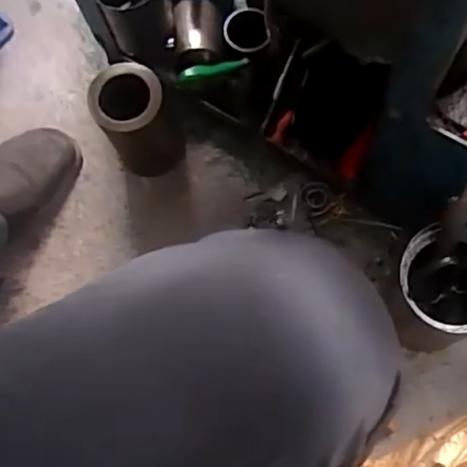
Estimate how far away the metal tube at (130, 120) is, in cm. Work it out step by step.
Edge pixels: (109, 66), (164, 174)
Physical size ≈ 15.5 cm
Size in pixels = √((164 − 109)² + (174 − 66)²) = 121 px
Focal length ≈ 590 px
Distance = focal length × physical size / size in pixels = 590 × 15.5 / 121 = 75.6 cm
